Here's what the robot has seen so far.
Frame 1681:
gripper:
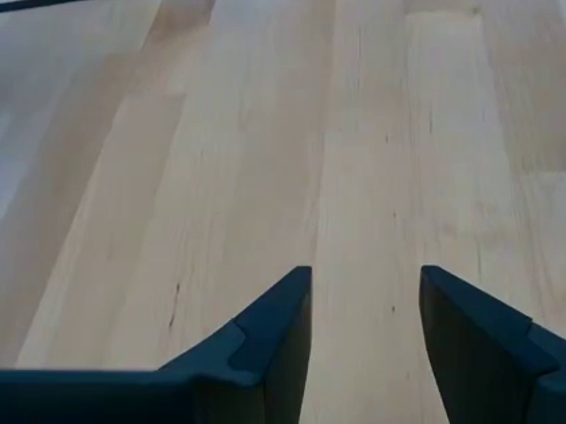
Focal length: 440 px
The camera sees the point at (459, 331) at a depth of 8 centimetres.
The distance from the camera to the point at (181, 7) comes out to 33 centimetres.
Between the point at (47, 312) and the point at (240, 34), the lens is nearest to the point at (47, 312).
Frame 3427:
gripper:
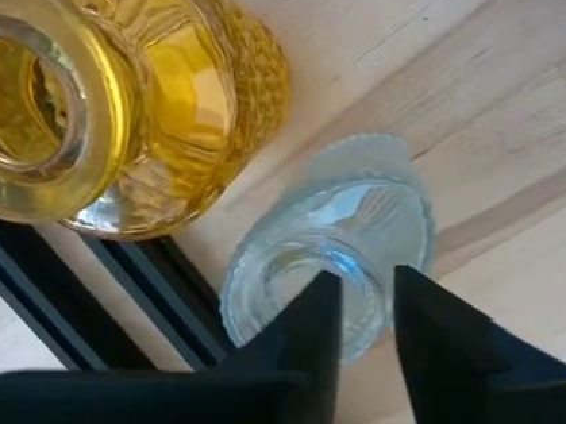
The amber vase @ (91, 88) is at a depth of 8 centimetres.
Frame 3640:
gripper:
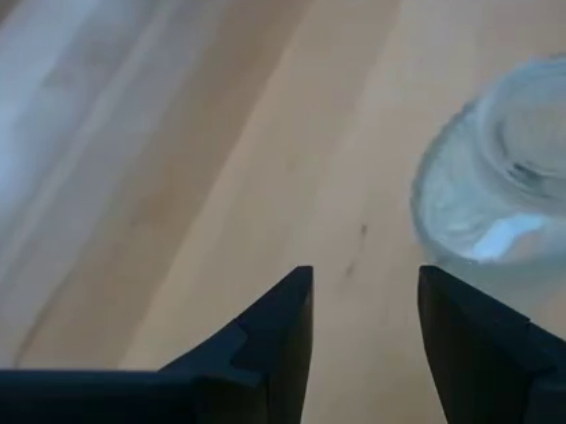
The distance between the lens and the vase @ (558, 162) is 15 centimetres.
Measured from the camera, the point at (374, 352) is 15 centimetres away.
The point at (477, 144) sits 16 centimetres from the camera.
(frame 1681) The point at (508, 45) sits 24 centimetres from the camera.
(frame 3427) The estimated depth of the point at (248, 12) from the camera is 16 centimetres.
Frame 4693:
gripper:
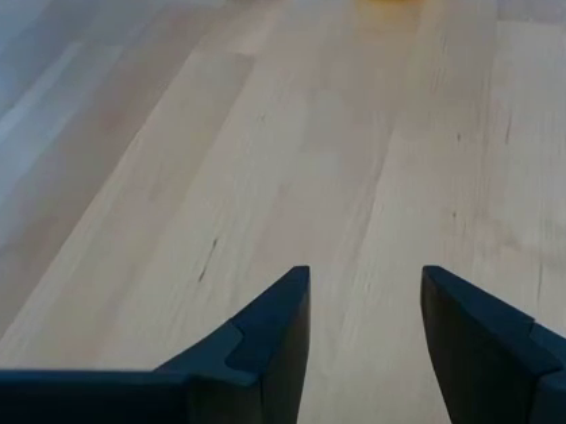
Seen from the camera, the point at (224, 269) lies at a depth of 19 centimetres.
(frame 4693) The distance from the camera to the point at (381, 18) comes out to 27 centimetres.
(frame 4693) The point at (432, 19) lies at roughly 27 centimetres from the camera.
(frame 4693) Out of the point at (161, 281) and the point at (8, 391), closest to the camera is the point at (8, 391).
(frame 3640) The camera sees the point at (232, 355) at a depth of 6 centimetres.
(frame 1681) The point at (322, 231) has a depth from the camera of 21 centimetres.
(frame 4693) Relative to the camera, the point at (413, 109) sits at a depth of 23 centimetres.
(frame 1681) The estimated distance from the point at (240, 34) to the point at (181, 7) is 7 centimetres.
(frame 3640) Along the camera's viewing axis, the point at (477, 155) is 16 centimetres out.
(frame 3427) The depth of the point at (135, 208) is 10 centimetres.
